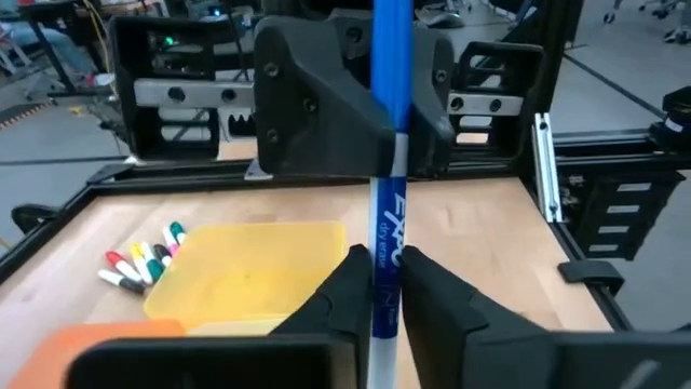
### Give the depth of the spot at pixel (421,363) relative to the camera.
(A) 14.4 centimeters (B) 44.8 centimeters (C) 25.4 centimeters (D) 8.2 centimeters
(D)

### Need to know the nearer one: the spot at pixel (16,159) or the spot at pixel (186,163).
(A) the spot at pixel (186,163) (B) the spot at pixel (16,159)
(A)

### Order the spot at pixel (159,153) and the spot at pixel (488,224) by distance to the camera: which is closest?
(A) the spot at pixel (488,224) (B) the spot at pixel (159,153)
(B)

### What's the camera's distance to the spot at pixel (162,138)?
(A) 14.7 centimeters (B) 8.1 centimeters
(A)

